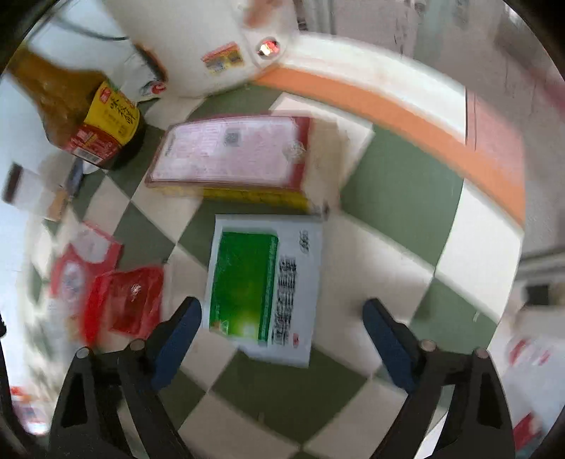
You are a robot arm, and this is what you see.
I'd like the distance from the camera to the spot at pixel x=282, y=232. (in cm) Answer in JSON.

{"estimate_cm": 13.6}

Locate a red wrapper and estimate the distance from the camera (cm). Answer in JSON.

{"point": [131, 300], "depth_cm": 14.4}

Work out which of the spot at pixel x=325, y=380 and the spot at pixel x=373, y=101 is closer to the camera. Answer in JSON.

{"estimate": "spot at pixel x=325, y=380"}

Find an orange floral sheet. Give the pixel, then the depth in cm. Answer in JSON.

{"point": null, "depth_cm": null}

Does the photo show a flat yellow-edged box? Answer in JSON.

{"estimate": true}

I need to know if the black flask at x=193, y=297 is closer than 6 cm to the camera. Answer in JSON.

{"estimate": null}

